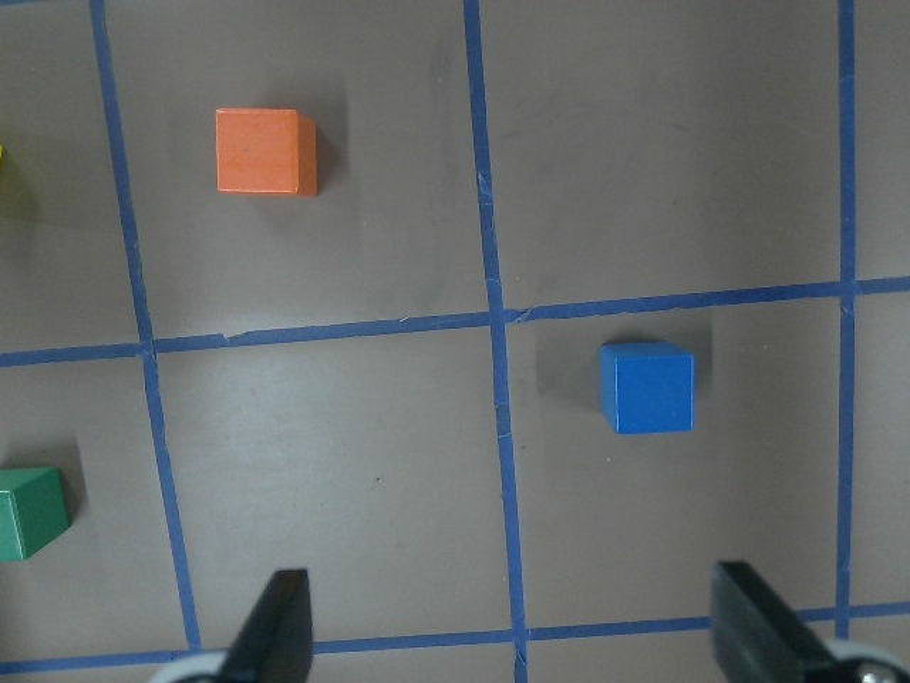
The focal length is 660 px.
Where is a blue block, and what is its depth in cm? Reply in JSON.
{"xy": [647, 387], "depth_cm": 40.9}
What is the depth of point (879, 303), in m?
0.45
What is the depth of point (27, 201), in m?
0.45
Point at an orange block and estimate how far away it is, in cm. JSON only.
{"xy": [265, 150], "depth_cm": 39.3}
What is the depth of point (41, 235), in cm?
45.6
